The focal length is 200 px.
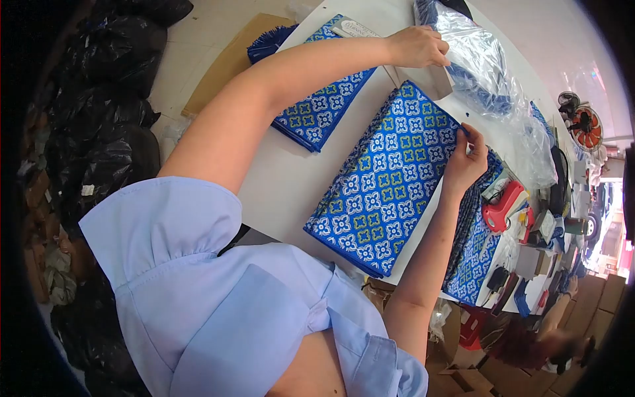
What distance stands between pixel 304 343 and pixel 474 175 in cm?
31.8

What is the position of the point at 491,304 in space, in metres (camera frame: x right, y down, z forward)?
(0.542, 0.363, 0.425)

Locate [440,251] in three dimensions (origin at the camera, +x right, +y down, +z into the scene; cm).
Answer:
(18.1, 9.3, 27.8)

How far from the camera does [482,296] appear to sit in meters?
0.430

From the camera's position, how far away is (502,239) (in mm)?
428

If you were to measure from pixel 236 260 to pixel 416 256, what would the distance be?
286 millimetres

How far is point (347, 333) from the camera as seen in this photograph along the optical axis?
0.541 ft

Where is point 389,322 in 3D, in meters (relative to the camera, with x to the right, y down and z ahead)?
(0.105, 0.214, 0.277)

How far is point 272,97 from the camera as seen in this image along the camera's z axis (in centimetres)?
18.1

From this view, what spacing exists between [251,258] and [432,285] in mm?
280

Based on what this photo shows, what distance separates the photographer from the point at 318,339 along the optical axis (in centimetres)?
17.0

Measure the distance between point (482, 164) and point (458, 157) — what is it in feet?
0.141

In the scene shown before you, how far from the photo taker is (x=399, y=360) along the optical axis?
0.172 metres

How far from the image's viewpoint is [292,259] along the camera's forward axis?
0.230 meters

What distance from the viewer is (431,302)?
0.904 feet

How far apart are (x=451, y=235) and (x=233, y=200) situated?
312 millimetres

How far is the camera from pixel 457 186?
261 mm
